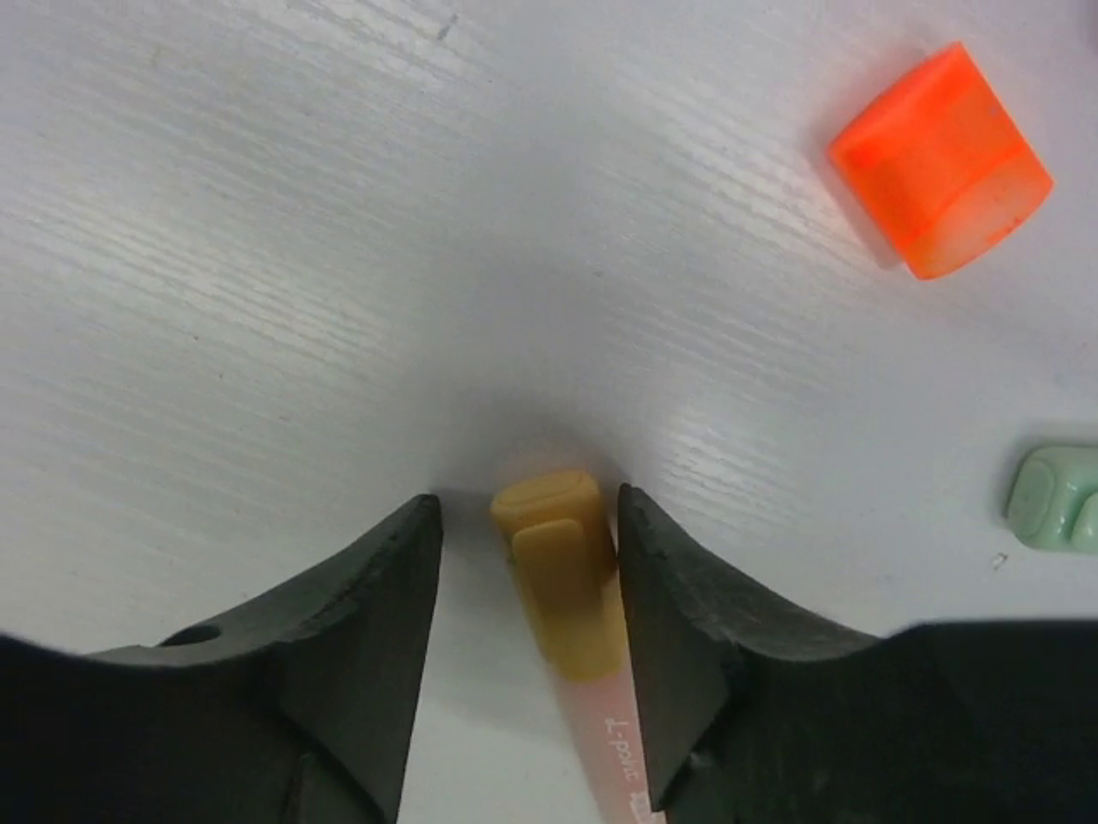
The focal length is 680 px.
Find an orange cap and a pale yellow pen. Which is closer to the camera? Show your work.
Orange cap: pixel (935, 158), depth ~ 11.4 cm
Pale yellow pen: pixel (551, 515), depth ~ 13.6 cm
Comparison: 11.4 < 13.6
Closer: orange cap
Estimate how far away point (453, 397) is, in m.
0.140
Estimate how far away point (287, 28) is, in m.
0.114
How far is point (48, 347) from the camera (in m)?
0.132
